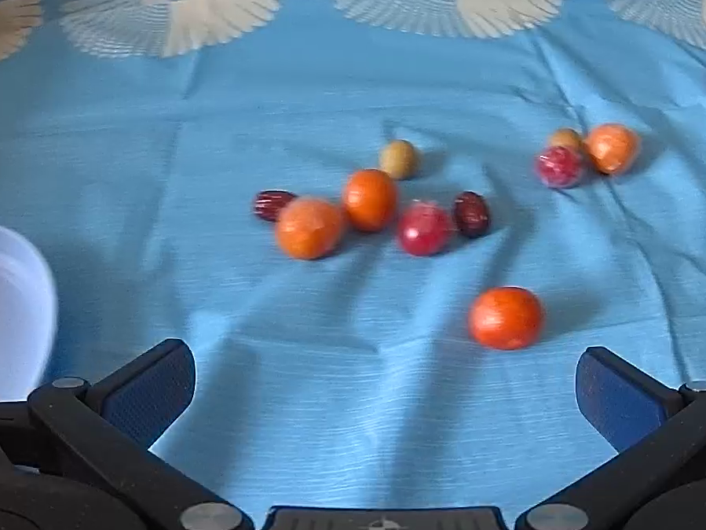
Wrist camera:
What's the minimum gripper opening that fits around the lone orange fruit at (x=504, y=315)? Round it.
0.04 metres
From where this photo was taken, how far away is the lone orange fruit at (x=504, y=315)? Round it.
0.28 metres
